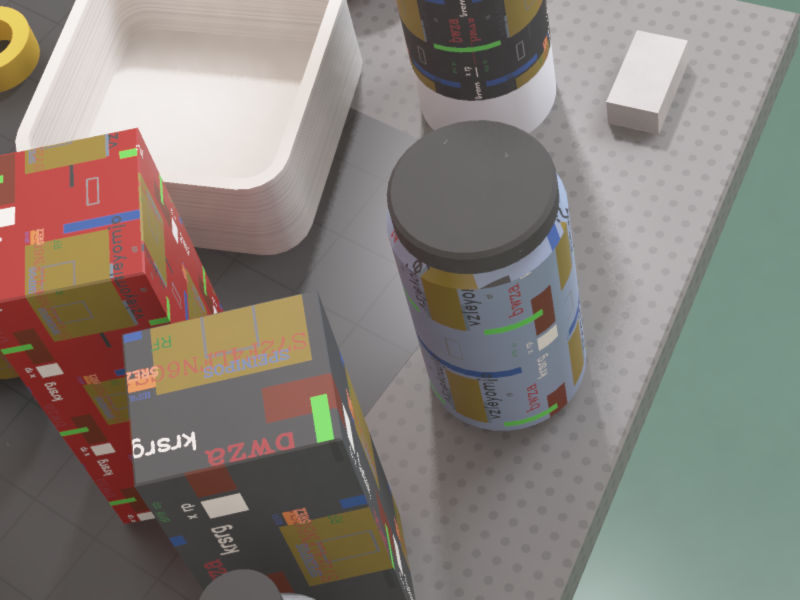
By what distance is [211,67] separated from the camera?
3.098 ft

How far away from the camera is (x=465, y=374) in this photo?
74.5 cm

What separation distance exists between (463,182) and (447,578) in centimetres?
19.2

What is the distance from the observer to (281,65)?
93.7 cm

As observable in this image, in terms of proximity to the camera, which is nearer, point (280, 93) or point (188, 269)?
point (188, 269)

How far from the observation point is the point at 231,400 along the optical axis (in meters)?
0.589

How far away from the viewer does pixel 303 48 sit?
3.087ft

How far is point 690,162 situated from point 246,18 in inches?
10.61

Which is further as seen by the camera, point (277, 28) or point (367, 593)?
point (277, 28)

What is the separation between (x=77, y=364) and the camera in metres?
0.672

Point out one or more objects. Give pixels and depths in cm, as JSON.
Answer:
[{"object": "jar", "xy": [488, 272], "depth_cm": 67.8}, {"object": "bin", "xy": [211, 105], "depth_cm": 92.9}]

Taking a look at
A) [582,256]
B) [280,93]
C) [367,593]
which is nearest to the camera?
[367,593]

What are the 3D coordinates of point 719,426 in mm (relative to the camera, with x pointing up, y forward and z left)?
(-119, 1535, -301)

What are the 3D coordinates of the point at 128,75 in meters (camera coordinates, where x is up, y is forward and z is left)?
(0.131, 0.951, 0.158)

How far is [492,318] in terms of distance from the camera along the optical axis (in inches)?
27.53

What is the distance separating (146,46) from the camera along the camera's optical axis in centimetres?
96.1

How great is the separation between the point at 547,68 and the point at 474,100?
4.6 cm

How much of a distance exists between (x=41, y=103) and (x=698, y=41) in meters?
0.360
